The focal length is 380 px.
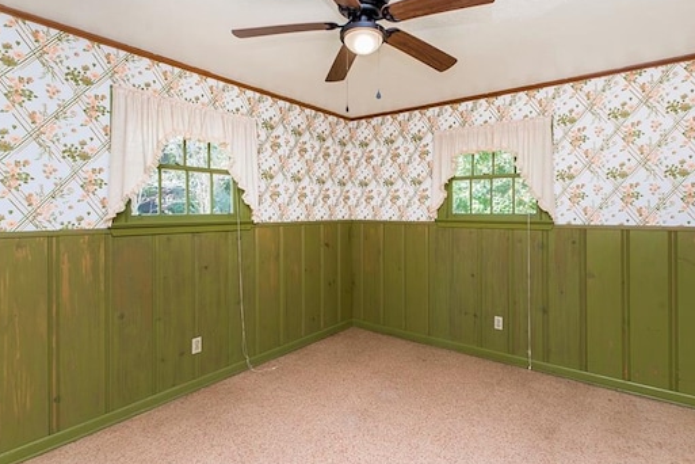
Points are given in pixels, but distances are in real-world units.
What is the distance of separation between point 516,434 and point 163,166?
9.60 feet

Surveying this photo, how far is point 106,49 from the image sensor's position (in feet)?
8.09

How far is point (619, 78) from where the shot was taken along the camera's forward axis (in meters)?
2.71

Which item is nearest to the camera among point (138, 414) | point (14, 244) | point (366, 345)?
point (14, 244)

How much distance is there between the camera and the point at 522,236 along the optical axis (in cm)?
319

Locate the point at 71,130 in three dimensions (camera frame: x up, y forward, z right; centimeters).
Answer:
(60, 235, -164)

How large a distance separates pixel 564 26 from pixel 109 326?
3338 millimetres

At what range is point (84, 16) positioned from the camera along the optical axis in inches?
86.4

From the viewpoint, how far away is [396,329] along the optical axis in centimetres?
406

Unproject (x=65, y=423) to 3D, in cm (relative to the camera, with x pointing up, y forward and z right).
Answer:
(-112, 234, -163)

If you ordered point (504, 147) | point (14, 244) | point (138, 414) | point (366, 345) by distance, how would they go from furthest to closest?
point (366, 345), point (504, 147), point (138, 414), point (14, 244)

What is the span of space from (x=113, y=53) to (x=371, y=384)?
2.90 meters

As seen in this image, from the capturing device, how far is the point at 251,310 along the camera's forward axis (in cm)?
337

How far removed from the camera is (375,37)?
1748 mm

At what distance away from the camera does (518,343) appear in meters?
3.23

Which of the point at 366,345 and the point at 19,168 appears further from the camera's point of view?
the point at 366,345

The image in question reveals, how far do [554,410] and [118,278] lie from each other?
302 centimetres

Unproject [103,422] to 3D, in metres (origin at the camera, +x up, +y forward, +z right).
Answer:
(-1.18, 2.47, -1.50)

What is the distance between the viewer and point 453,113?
3.59 m

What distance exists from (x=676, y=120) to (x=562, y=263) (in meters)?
1.28

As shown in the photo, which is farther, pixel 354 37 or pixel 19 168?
pixel 19 168

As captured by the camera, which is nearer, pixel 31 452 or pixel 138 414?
pixel 31 452

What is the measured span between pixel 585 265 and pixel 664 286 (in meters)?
0.50
